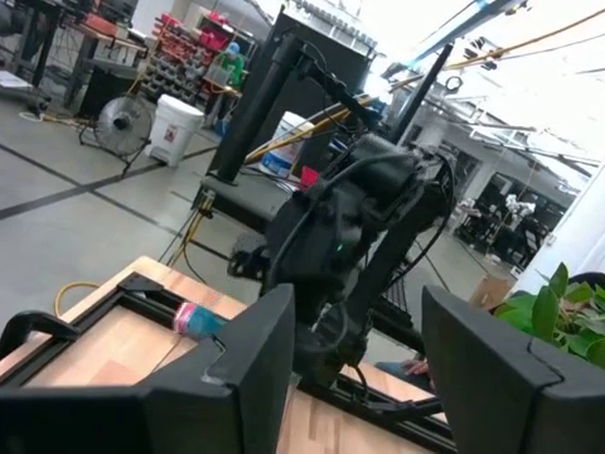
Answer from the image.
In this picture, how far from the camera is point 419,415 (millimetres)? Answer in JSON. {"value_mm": 692}
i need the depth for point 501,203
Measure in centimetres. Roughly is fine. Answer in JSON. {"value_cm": 491}
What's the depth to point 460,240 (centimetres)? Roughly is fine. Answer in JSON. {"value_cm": 522}
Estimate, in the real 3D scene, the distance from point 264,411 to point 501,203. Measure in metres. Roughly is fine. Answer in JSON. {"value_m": 5.44}
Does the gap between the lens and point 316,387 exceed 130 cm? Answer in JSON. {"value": false}
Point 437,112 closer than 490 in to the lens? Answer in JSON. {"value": true}
